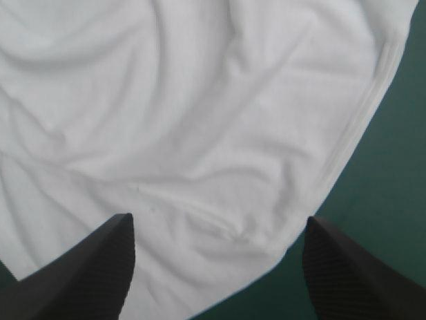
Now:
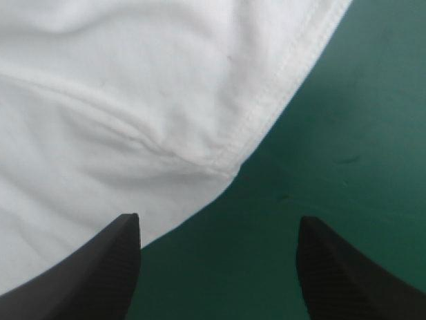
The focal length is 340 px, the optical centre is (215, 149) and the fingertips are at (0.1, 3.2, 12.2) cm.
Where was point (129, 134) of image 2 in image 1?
[222, 228]
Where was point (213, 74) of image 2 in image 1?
[270, 200]
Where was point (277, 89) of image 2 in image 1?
[306, 209]
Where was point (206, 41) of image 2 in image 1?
[267, 184]
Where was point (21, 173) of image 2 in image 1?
[157, 248]
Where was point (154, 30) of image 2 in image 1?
[240, 179]
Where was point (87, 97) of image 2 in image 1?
[202, 209]
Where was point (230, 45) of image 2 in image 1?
[279, 186]
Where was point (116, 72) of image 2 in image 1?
[218, 197]
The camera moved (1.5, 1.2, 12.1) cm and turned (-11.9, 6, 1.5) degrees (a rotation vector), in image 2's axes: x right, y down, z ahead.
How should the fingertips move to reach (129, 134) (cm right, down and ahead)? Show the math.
Match in image 1: (222, 228)
Lens distortion: small
Corrected for the turn = (222, 228) rotated by (11.9, -6, -1.5) degrees = (188, 156)
Shift in x = 188 - 129 = 59 px
Pixels from centre = 188 - 215 = -27 px
Depth = (focal length * move right - pixels from centre * move ahead) / shift = (340 * 1.5 - (-27) * 12.1) / 59 = (510 - (-326.7)) / 59 = 836.7 / 59 = 14.2 cm
Right of the camera = (x - centre x) * depth / focal length = (129 - 215) * 14.2 / 340 = -3.6 cm
Down from the camera = (y - centre y) * depth / focal length = (134 - 149) * 14.2 / 340 = -0.6 cm
Offset = (right, down, depth) - fingertips = (-3.6, -0.6, 14.2) - (0.1, 3.2, 12.2) = (-3.7, -3.8, 2.0) cm
Is that point where the fingertips would close? no
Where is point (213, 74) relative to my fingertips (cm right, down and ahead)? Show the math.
Match in image 1: (270, 200)
Lens distortion: small
Corrected for the turn = (270, 200) rotated by (11.9, -6, -1.5) degrees = (234, 128)
Shift in y = 128 - 74 = 54 px
Pixels from centre = 128 - 149 = -21 px
Depth = (focal length * move down - pixels from centre * move ahead) / shift = (340 * 1.2 - (-21) * 12.1) / 54 = (408 - (-254.1)) / 54 = 662.1 / 54 = 12.3 cm
Right of the camera = (x - centre x) * depth / focal length = (213 - 215) * 12.3 / 340 = -0.1 cm
Down from the camera = (y - centre y) * depth / focal length = (74 - 149) * 12.3 / 340 = -2.7 cm
Offset = (right, down, depth) - fingertips = (-0.1, -2.7, 12.3) - (0.1, 3.2, 12.2) = (-0.2, -5.9, 0.1) cm
Is that point where the fingertips would close? no
